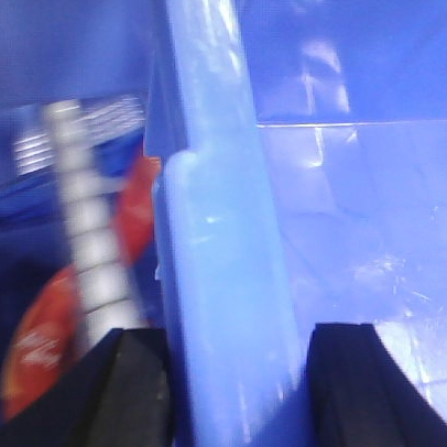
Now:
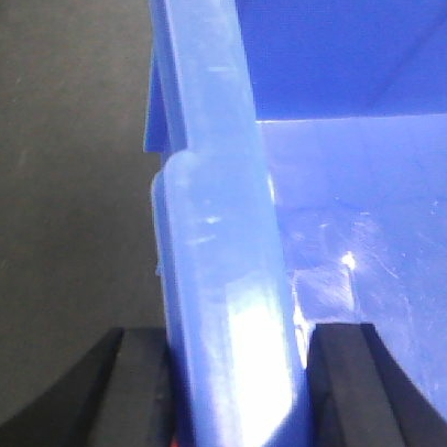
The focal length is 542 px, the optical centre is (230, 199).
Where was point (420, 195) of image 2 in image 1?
[420, 197]
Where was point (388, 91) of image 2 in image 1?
[388, 94]
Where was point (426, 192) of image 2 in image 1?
[426, 194]
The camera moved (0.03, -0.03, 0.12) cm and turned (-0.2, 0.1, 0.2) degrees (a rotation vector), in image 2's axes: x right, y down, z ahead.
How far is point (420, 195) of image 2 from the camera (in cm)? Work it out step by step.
Same point in image 1: (420, 197)
Lens distortion: small
Corrected for the turn = (420, 197) rotated by (0.2, -0.1, -0.2) degrees = (419, 194)
Disparity in x = 419 − 420 = -1 px, too small to triangulate
Depth by eye ≈ 32.2 cm
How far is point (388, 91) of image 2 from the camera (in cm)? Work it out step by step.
Same point in image 1: (388, 94)
Lens distortion: small
Corrected for the turn = (388, 94) rotated by (0.2, -0.1, -0.2) degrees = (387, 92)
Disparity in x = 387 − 388 = -1 px, too small to triangulate
Depth by eye ≈ 31.2 cm
